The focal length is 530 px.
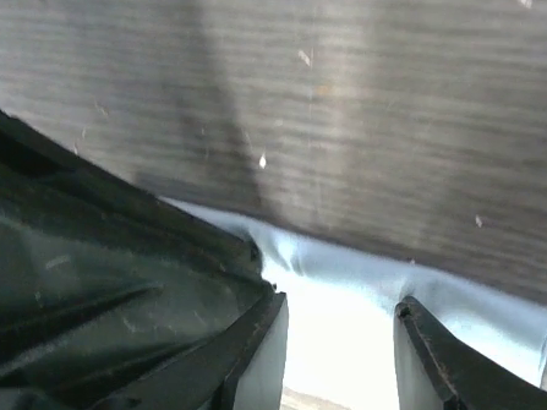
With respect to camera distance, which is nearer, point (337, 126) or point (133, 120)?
point (337, 126)

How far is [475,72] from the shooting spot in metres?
0.108

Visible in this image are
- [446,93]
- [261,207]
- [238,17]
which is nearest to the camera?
[446,93]

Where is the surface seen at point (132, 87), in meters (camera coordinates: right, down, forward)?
(-0.040, -0.034, 0.164)

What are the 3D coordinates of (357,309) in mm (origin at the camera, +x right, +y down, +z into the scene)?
(25, 31, 155)

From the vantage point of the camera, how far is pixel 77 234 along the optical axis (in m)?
0.117

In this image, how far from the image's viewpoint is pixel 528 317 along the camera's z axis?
125 mm

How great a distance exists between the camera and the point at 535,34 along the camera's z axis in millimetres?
99

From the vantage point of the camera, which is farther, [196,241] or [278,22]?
[196,241]

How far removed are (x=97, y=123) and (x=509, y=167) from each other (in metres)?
0.128

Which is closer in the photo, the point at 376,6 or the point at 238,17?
the point at 376,6

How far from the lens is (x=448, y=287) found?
13.4 cm

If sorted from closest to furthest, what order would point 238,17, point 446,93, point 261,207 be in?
point 446,93
point 238,17
point 261,207

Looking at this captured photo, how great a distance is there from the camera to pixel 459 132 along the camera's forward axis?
0.115 metres

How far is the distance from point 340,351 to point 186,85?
0.093 metres

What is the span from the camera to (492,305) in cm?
12.9

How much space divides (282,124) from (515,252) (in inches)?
2.65

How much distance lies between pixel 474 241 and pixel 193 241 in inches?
2.91

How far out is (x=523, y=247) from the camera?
11.8 centimetres

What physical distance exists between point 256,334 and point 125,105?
0.091 m

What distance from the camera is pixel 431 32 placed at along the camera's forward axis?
0.359 ft

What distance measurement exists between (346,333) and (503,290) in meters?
0.054

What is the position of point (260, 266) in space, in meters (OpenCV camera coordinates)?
(-0.004, 0.019, 0.166)
